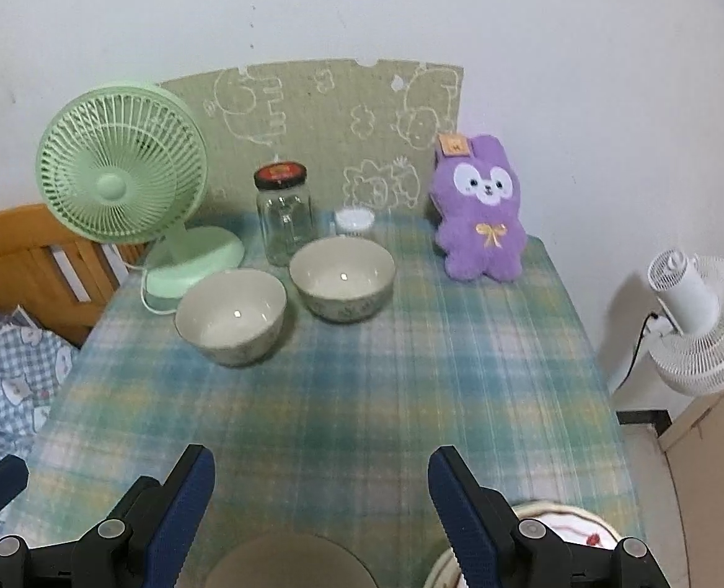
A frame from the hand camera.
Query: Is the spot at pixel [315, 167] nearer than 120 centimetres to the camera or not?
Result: yep
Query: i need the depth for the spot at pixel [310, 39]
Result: 46.0 centimetres
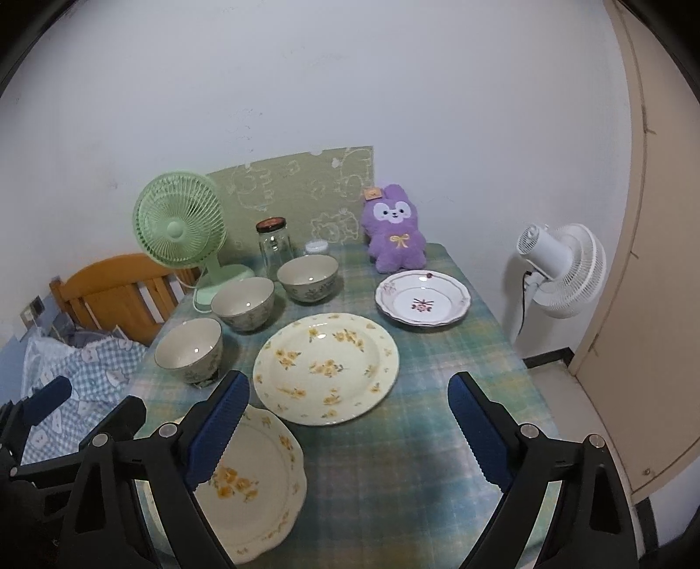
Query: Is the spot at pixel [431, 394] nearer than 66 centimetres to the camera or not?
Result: yep
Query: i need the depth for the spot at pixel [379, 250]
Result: 60.0 centimetres
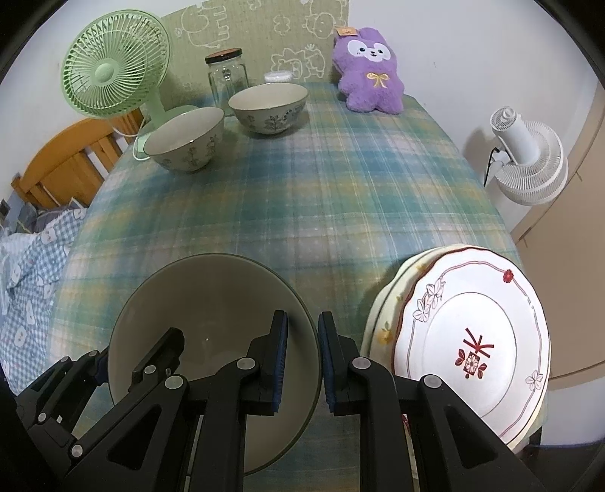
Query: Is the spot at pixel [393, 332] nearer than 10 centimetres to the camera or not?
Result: nope
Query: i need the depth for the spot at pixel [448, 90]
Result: 41.1 centimetres
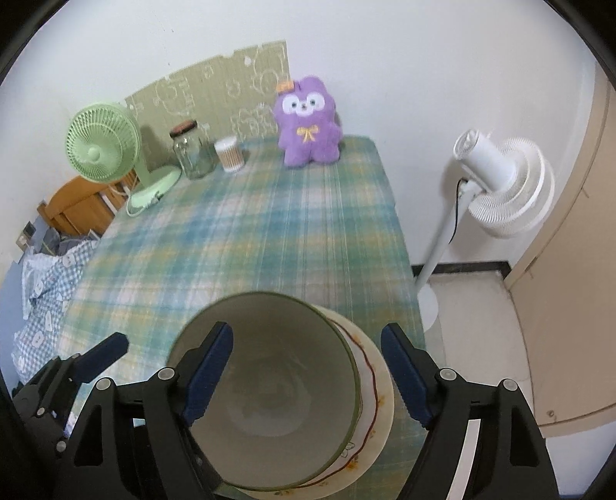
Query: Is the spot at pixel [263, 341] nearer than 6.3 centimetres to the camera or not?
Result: nope
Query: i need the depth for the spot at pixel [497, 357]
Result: 77.8 centimetres
